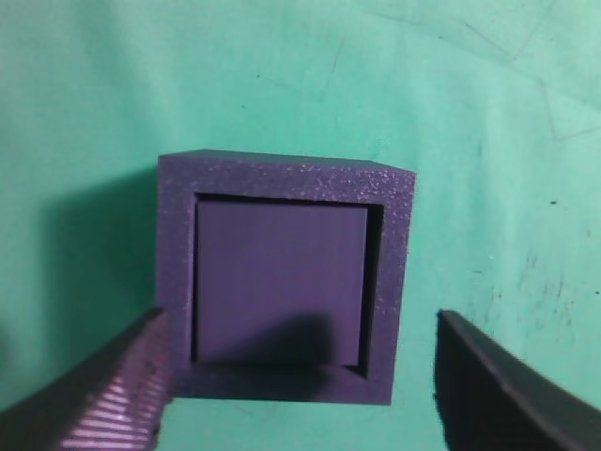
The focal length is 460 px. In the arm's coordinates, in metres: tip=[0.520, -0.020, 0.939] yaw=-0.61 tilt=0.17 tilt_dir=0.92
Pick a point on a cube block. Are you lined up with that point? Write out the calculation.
Cube block: pixel (278, 282)
Where the gripper would land: (295, 259)
Offset right in the image ≈ -0.006 m
Offset up in the image ≈ -0.008 m
Image right, in the arm's axes = (cos(yaw), sin(yaw)) = (cos(-0.61), sin(-0.61)) = (0.820, -0.573)
Image up, in the arm's axes = (-sin(yaw), cos(yaw)) = (0.573, 0.820)
Move = offset right × image right + offset up × image up = -0.006 × (0.820, -0.573) + (-0.008) × (0.573, 0.820) = (-0.010, -0.003) m
Target = tip + move = (0.520, -0.020) + (-0.010, -0.003) = (0.510, -0.023) m
Length of the move = √((-0.010)² + (-0.003)²) = 0.010 m
Lined up (within 0.02 m)? 0.010 < 0.02, so yes
